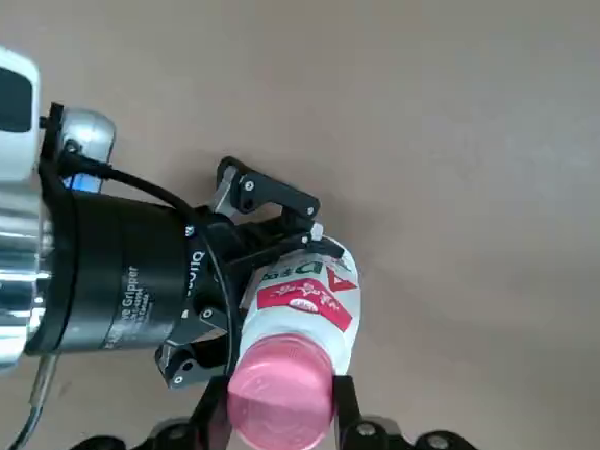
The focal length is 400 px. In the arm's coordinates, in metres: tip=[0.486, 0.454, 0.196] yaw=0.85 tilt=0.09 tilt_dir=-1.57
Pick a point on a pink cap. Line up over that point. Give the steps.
Pink cap: pixel (280, 392)
Going straight down, the gripper lands at: (284, 391)
Gap right in the image ≈ 0.001 m
Gap up in the image ≈ 0.010 m
Image right, in the arm's axes = (cos(yaw), sin(yaw)) = (cos(0.85), sin(0.85)) = (0.660, 0.751)
Image up, in the arm's axes = (-sin(yaw), cos(yaw)) = (-0.751, 0.660)
Move = gap right × image right + gap up × image up = 0.001 × (0.660, 0.751) + 0.010 × (-0.751, 0.660) = (-0.007, 0.007) m
New position = tip + move = (0.486, 0.454) + (-0.007, 0.007) = (0.479, 0.461) m
Length of the move = √((-0.007)² + 0.007²) = 0.010 m
Lined up already (within 0.02 m)? 0.010 < 0.02, so yes
